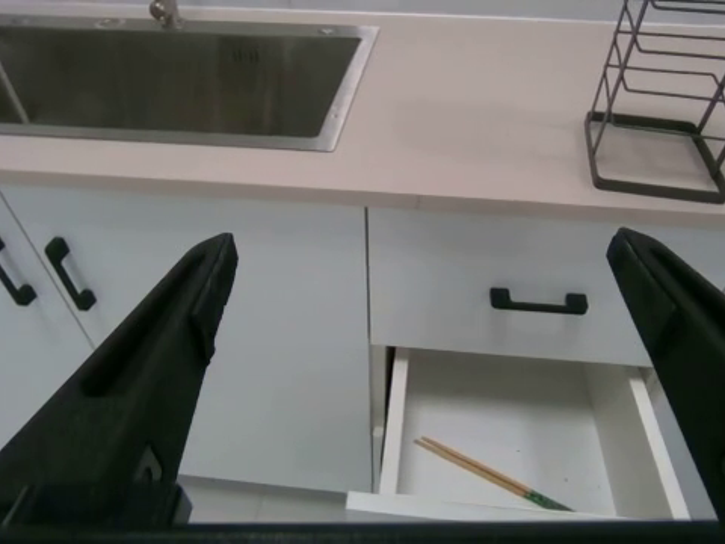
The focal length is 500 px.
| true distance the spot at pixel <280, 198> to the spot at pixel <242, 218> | 0.06 metres |
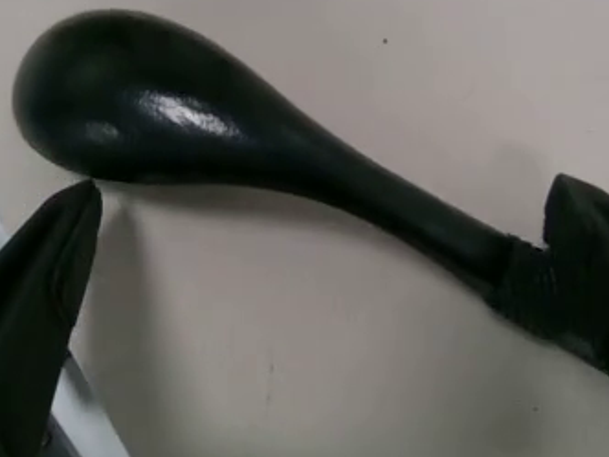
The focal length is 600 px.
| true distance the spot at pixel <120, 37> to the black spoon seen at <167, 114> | 0.02 metres |
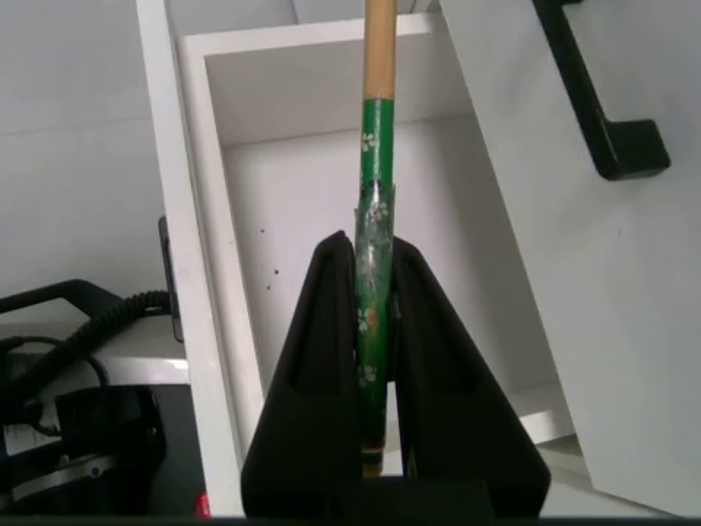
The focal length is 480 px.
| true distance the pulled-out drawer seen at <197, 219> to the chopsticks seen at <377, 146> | 0.19 metres |
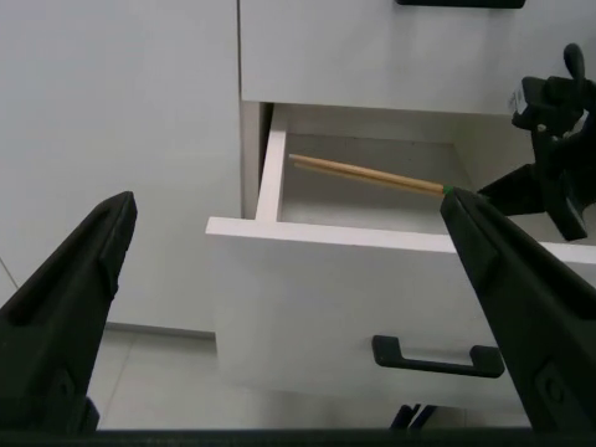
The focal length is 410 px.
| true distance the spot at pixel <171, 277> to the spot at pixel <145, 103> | 0.26 metres |
